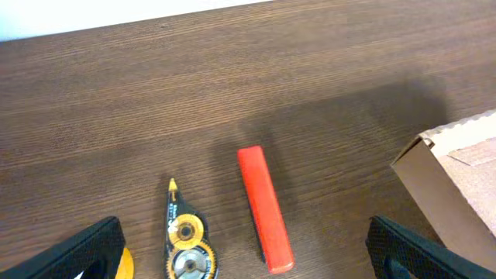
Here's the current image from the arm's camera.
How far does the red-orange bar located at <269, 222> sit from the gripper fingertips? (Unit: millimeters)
roughly 110 millimeters
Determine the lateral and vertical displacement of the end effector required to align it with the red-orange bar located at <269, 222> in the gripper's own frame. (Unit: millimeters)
17 millimeters to the right / 74 millimeters down
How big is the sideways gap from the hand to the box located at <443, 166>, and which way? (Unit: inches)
4.7 inches to the right
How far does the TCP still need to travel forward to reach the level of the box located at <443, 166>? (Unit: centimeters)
roughly 5.7 centimeters
